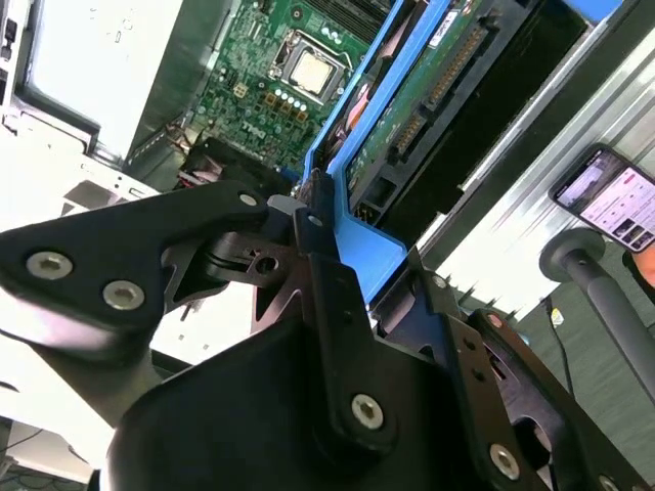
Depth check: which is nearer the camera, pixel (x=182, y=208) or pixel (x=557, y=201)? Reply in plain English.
Looks like pixel (x=182, y=208).
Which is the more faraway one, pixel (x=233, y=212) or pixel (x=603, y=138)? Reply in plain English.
Looks like pixel (x=603, y=138).
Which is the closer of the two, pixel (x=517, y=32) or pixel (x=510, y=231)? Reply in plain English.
I'd say pixel (x=517, y=32).
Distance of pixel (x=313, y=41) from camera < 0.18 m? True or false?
false
